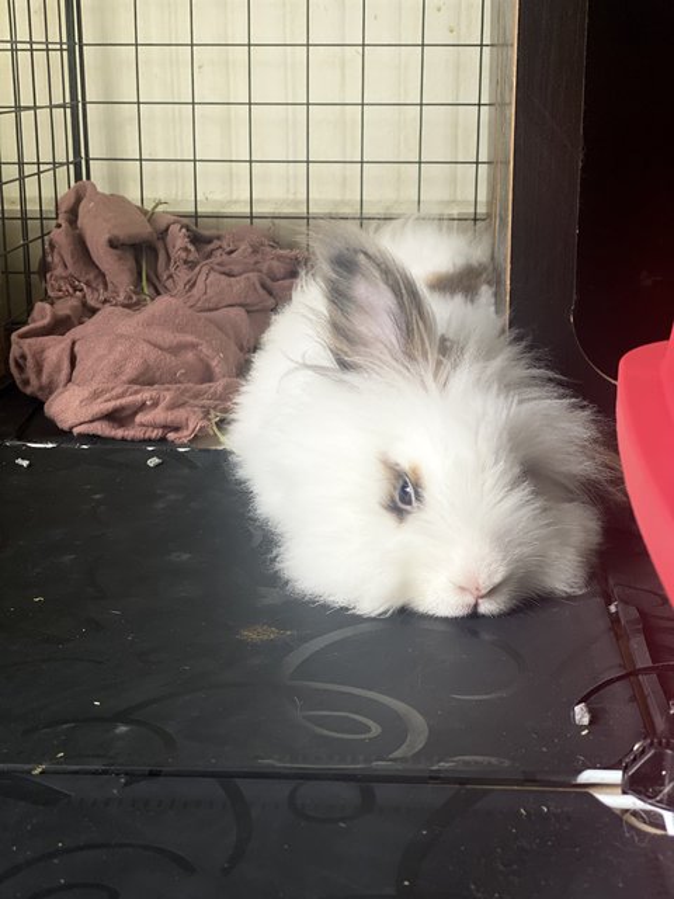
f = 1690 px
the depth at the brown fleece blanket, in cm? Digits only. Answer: 119.0
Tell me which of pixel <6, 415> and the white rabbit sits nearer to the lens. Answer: white rabbit
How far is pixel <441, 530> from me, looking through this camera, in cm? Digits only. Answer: 78.5
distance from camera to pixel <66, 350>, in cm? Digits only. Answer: 116.8
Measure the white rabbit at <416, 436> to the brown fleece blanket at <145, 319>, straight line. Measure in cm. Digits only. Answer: 42.1
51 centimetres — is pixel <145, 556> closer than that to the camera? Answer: No
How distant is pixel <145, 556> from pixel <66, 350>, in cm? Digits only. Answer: 32.3
